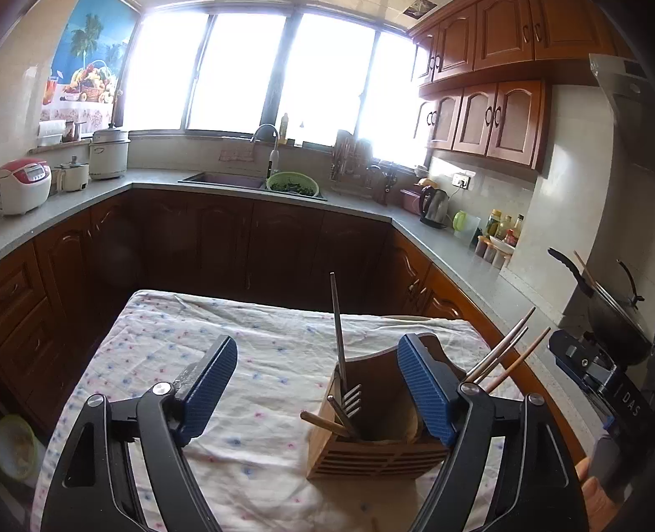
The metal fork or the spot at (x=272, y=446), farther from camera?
It would be the spot at (x=272, y=446).
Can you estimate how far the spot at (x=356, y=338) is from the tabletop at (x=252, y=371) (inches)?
7.9 inches or so.
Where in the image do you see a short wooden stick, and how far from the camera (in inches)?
(x=323, y=423), 6.4 inches
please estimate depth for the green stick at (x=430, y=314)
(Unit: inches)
The camera can't see the green stick from here.
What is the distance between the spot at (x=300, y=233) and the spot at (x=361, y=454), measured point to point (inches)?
Best guess: 46.3 inches.
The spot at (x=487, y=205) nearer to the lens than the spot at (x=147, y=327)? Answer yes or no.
No
